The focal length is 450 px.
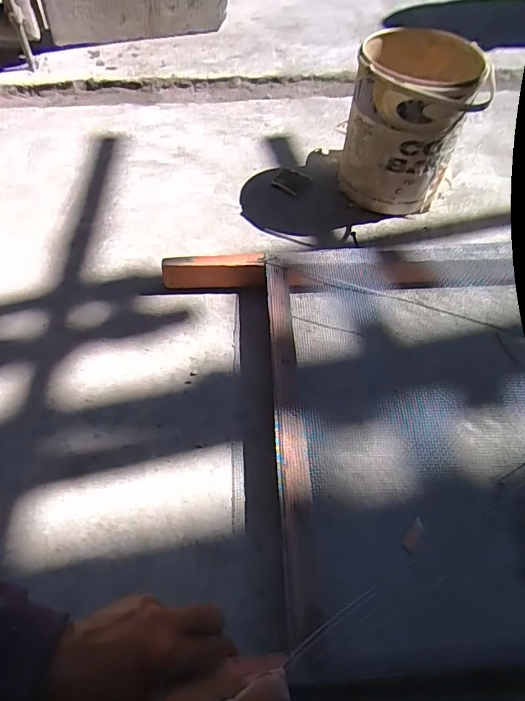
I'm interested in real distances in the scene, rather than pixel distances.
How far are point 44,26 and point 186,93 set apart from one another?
1.226 feet

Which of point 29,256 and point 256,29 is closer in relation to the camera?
point 29,256

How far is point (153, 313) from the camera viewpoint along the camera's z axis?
2.021 ft

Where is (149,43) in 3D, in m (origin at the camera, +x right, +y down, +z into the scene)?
(-0.262, -0.713, 1.056)

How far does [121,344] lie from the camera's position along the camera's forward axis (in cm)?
58.5

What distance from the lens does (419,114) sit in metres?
0.59

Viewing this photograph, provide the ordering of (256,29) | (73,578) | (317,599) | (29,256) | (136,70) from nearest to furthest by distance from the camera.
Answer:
(317,599) → (73,578) → (29,256) → (136,70) → (256,29)

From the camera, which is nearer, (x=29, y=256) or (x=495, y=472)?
(x=495, y=472)

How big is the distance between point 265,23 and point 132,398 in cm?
105.6

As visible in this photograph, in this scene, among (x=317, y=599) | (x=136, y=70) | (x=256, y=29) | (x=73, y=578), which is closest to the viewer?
(x=317, y=599)

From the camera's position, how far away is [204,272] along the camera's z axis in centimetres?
60.9

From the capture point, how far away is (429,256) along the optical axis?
0.61m

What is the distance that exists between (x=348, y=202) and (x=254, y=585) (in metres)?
0.58

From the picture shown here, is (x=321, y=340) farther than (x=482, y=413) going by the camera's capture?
Yes

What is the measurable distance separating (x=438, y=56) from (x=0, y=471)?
79.9 cm

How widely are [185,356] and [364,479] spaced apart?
0.854ft

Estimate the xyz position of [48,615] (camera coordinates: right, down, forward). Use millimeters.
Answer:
(-161, 199, 342)

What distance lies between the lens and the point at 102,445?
509mm

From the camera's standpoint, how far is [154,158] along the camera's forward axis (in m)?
0.82

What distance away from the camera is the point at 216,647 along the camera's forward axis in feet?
1.18

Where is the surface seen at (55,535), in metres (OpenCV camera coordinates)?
(-0.207, 0.184, 0.454)

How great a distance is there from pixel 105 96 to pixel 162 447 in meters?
0.83

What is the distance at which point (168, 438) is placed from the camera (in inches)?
20.24
